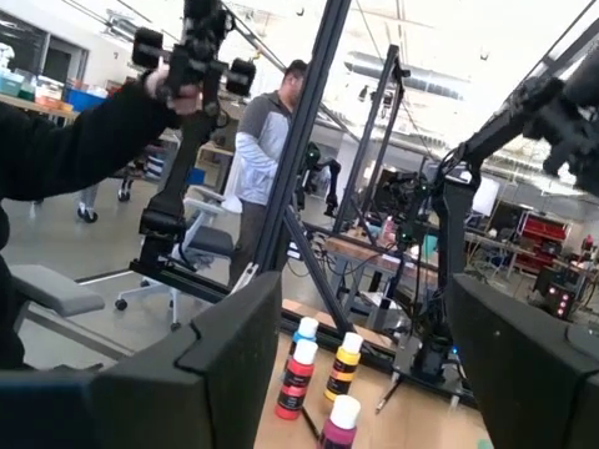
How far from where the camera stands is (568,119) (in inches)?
20.84

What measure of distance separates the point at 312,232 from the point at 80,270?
1792 millimetres

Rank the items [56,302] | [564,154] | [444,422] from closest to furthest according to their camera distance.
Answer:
[564,154], [444,422], [56,302]

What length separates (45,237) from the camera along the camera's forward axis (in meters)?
3.373

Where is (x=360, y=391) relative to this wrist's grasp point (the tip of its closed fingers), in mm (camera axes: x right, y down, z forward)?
(79, 250, 537)

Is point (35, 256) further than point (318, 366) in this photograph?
Yes

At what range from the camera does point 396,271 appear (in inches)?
76.71

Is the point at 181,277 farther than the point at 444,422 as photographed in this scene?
Yes

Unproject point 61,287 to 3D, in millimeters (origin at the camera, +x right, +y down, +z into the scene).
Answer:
(-507, 135, 907)

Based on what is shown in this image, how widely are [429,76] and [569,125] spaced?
15.413ft

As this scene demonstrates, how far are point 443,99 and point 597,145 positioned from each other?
4.759 m

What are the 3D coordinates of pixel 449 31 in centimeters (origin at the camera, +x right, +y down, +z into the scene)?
(152.2, -195.1, 396.0)

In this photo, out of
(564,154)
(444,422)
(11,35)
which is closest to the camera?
(564,154)

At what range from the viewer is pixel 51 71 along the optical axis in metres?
4.953

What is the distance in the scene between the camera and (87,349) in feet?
6.704

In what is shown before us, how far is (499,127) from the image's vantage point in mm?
662

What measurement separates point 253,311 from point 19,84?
4.228 metres

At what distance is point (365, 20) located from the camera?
14.536 ft

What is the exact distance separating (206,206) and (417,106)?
346.9 cm

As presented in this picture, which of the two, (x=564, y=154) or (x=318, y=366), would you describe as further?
(x=318, y=366)

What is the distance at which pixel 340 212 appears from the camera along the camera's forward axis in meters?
2.315

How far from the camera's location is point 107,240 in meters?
3.754

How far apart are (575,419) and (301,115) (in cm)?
74.0

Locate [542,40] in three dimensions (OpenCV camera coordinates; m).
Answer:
(2.249, -1.707, 3.551)

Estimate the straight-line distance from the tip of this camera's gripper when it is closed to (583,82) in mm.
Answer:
568

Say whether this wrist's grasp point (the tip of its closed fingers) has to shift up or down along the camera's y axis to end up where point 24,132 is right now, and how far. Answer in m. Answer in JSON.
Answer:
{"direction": "up", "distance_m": 0.145}

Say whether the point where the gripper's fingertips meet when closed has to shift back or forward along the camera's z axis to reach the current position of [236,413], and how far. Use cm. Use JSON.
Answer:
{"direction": "back", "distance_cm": 3.6}
